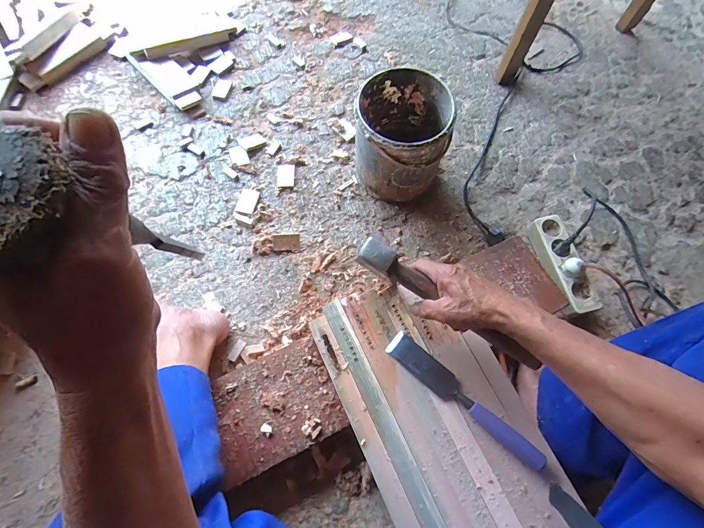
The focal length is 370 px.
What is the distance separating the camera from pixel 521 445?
1.580ft

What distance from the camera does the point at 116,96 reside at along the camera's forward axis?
0.880m

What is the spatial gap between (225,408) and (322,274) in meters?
0.291

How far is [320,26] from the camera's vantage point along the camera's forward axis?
1003mm

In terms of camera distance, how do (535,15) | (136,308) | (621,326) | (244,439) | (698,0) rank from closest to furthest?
(136,308) < (244,439) < (621,326) < (535,15) < (698,0)

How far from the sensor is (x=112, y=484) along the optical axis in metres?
0.177

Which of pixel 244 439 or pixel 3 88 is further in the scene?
pixel 3 88

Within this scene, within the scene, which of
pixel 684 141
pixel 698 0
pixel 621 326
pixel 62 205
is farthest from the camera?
pixel 698 0

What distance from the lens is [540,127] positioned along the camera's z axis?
0.869 metres

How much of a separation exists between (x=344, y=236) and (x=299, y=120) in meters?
0.318

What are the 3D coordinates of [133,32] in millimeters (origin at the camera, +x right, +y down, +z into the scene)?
(-562, -595, 960)

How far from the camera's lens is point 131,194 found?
78.1 centimetres

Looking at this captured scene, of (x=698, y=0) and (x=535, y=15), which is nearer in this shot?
(x=535, y=15)

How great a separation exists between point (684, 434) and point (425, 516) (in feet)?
0.986

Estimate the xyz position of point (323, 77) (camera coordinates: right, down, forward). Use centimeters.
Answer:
(-7.1, -46.4, 92.9)

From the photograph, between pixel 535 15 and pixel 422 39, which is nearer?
pixel 535 15

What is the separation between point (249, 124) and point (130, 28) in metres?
0.442

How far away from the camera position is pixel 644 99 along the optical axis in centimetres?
90.8

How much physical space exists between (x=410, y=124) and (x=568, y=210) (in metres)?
0.383

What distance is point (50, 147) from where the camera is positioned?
0.474ft

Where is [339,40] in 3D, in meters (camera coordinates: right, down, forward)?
(-0.033, -0.581, 0.970)

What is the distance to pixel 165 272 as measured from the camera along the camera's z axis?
726 mm

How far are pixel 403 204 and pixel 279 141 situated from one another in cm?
31.9
